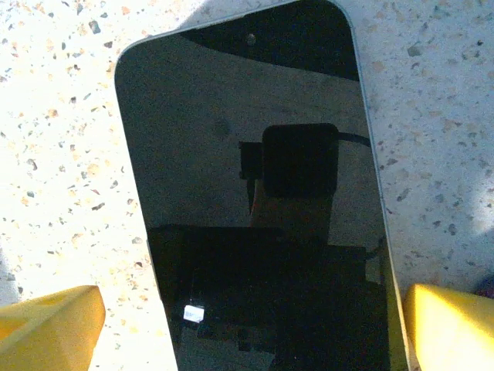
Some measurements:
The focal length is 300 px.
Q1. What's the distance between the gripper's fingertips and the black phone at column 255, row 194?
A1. 3.3cm

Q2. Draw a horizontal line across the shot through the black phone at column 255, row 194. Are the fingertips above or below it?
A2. below

